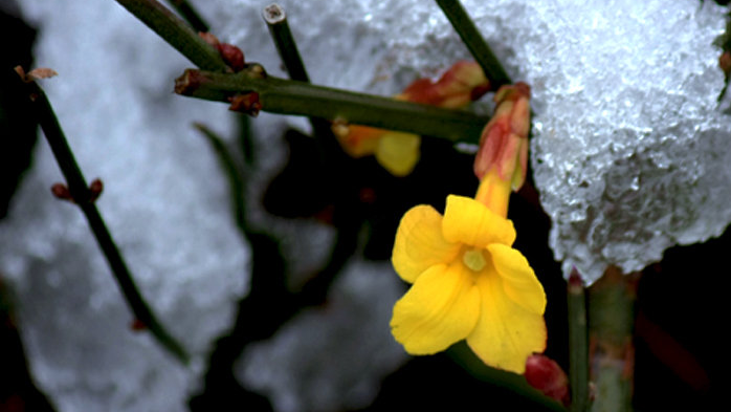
Is the pointed bud at x=506, y=136 more than 200 millimeters from where the picture was taken? (Y/N) -> N
Is the yellow jasmine blossom at x=467, y=282 more than 300 millimeters from where the picture was taken? (Y/N) -> N
Is the thin twig at x=332, y=104 more than 200 millimeters from where the picture was taken? (Y/N) -> N
Is the point at x=340, y=384 more than 400 millimeters from where the picture was taken? (Y/N) -> N
Is the point at x=32, y=384 more than 470 millimeters from where the picture was taken? (Y/N) -> N
